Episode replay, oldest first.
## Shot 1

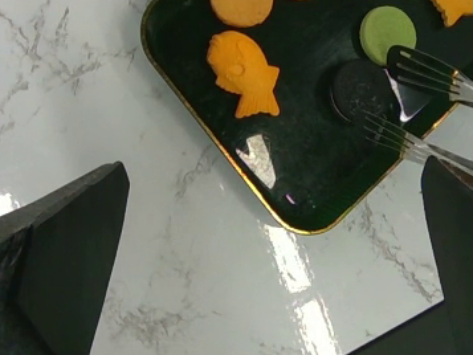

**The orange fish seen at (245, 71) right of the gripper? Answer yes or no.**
No

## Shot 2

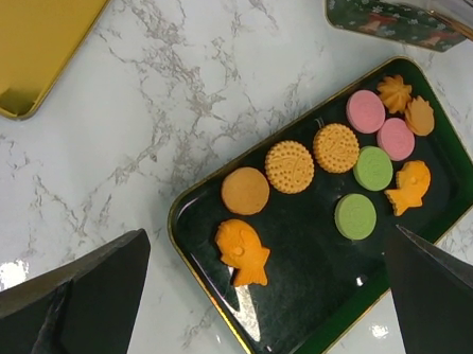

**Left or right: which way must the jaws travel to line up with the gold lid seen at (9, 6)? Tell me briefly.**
Going by the photo, left.

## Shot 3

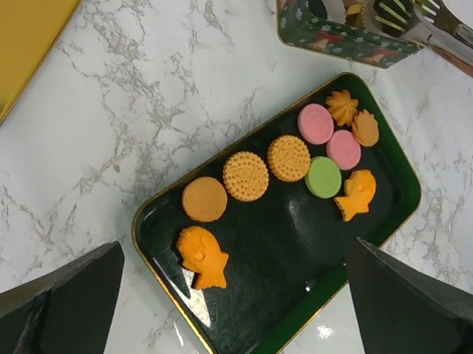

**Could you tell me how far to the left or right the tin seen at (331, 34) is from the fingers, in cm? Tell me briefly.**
About 10cm to the right.

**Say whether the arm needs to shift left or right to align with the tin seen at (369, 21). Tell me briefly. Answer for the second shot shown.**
The answer is right.

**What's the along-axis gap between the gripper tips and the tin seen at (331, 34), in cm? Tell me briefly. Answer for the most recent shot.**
I'd say 31cm.

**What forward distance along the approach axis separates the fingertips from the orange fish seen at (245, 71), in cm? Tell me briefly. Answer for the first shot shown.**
Approx. 15cm.

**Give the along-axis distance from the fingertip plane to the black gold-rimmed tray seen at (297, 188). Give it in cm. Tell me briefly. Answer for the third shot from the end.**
The black gold-rimmed tray seen at (297, 188): 10cm.

